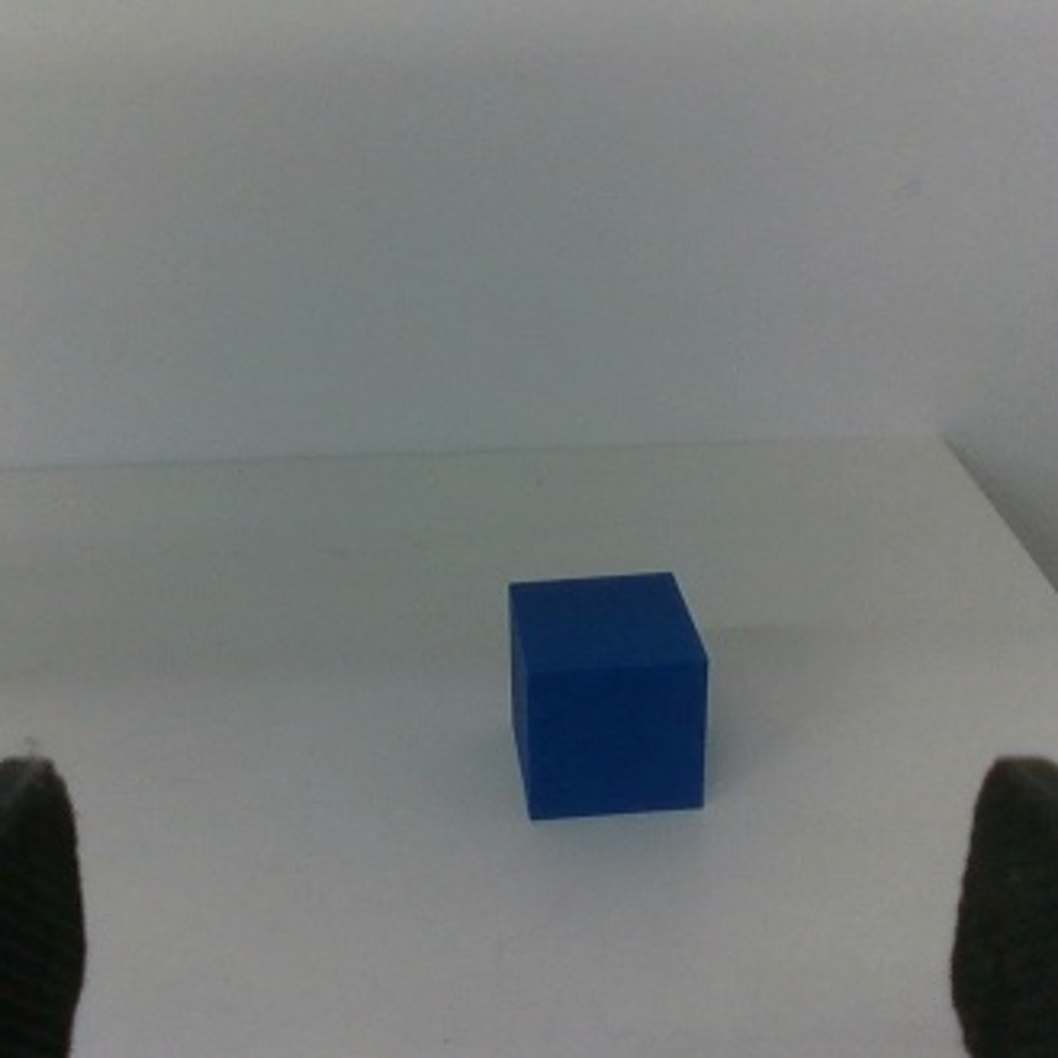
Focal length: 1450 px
Prompt: Please work out how wide the small matte dark-blue cube is. Reply in plain English.
Response: It measures about 2.1 inches.

